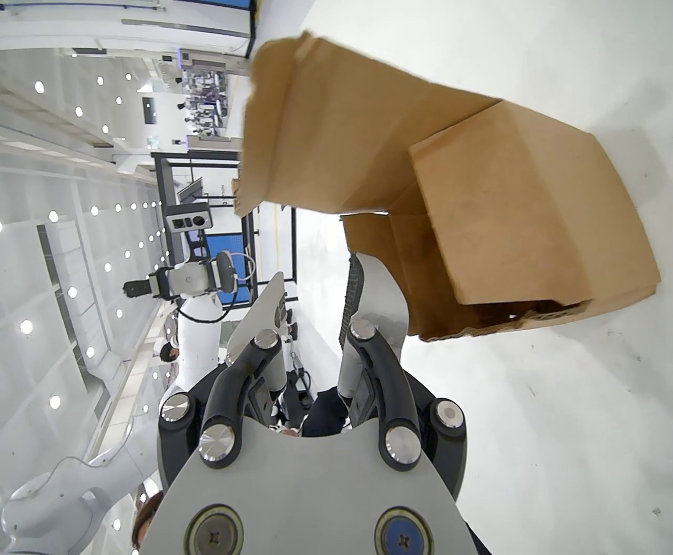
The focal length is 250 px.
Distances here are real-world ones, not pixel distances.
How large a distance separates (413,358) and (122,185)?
603.6 centimetres

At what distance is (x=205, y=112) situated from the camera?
3935mm

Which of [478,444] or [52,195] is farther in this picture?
[52,195]

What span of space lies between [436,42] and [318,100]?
0.212 m

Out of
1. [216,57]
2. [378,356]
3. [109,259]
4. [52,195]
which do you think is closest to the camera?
[378,356]

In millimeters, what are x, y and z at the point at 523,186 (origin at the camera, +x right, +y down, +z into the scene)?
(71, -29, 86)

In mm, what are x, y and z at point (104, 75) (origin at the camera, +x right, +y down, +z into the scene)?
(-3472, -3092, 3842)

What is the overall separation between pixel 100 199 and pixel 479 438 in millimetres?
5721

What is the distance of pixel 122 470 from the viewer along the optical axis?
1.362 ft

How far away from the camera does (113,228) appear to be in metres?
4.468

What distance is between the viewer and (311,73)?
0.254 ft

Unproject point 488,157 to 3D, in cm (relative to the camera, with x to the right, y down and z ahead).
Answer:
(6.3, -4.2, 9.3)

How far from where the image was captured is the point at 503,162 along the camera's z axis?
90 mm

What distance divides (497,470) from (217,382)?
24.9cm

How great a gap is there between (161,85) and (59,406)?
16.598 ft

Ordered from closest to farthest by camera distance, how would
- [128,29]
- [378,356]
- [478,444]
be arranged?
[378,356]
[478,444]
[128,29]

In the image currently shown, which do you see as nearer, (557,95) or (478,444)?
(557,95)

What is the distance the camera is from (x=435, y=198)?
0.106 m

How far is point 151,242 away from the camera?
5.346m

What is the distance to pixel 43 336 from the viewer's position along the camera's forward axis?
3.268 metres

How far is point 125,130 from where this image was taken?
13.766ft

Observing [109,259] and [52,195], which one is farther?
[109,259]
